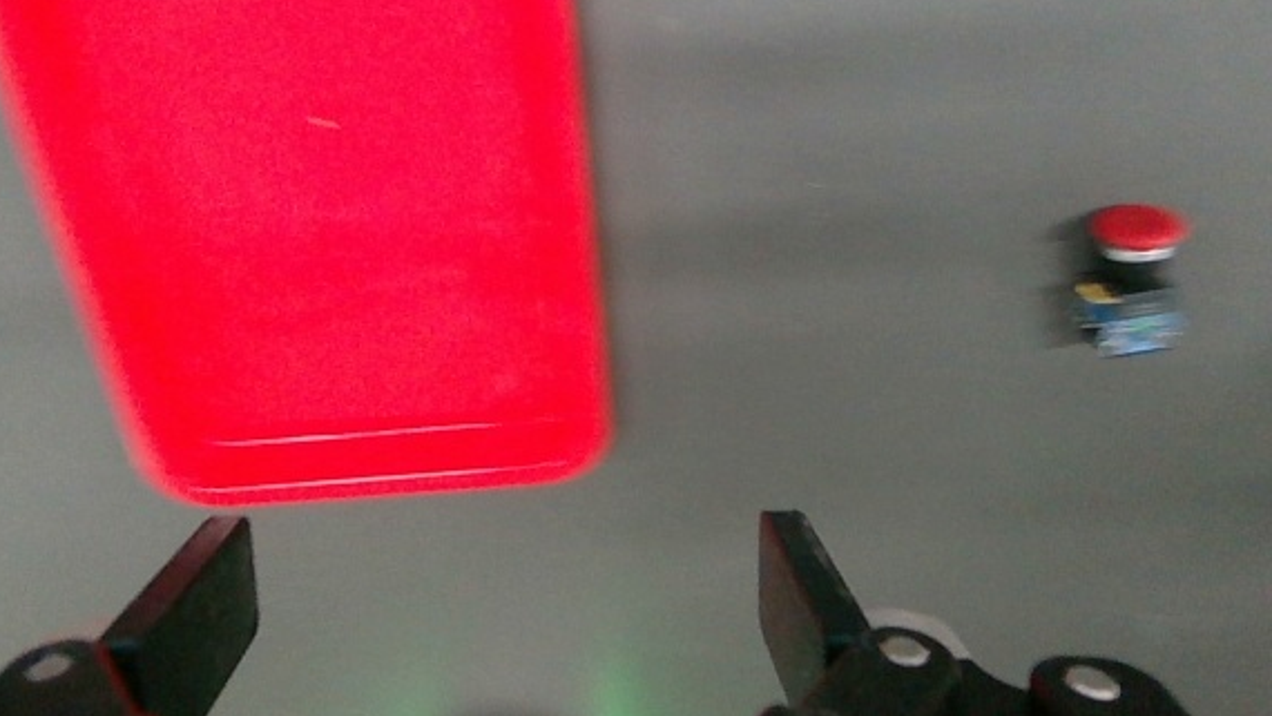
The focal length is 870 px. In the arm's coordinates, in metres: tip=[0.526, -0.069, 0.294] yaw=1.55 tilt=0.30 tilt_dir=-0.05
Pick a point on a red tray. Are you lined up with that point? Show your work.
Red tray: pixel (293, 101)
Where the gripper would land: (547, 145)
Offset right in the image: about -0.127 m
Offset up in the image: about 0.022 m
Image right, in the arm's axes = (cos(yaw), sin(yaw)) = (cos(1.55), sin(1.55)) = (0.021, 1.000)
Image up, in the arm's axes = (-sin(yaw), cos(yaw)) = (-1.000, 0.021)
Move = offset right * image right + offset up * image up = -0.127 * (0.021, 1.000) + 0.022 * (-1.000, 0.021) = (-0.025, -0.127) m
Goal = tip + move = (0.526, -0.069) + (-0.025, -0.127) = (0.501, -0.196) m
Length of the move = sqrt((-0.025)^2 + (-0.127)^2) = 0.129 m
Lined up (within 0.02 m)? 0.129 >= 0.02, so no
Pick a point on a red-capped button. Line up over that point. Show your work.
Red-capped button: pixel (1130, 233)
Where the gripper would land: (547, 145)
Offset right in the image: about 0.300 m
Offset up in the image: about -0.049 m
Image right, in the arm's axes = (cos(yaw), sin(yaw)) = (cos(1.55), sin(1.55)) = (0.021, 1.000)
Image up, in the arm's axes = (-sin(yaw), cos(yaw)) = (-1.000, 0.021)
Move = offset right * image right + offset up * image up = 0.300 * (0.021, 1.000) + (-0.049) * (-1.000, 0.021) = (0.055, 0.299) m
Goal = tip + move = (0.526, -0.069) + (0.055, 0.299) = (0.581, 0.230) m
Length of the move = sqrt(0.055^2 + 0.299^2) = 0.304 m
Lined up already (within 0.02 m)? 0.304 >= 0.02, so no
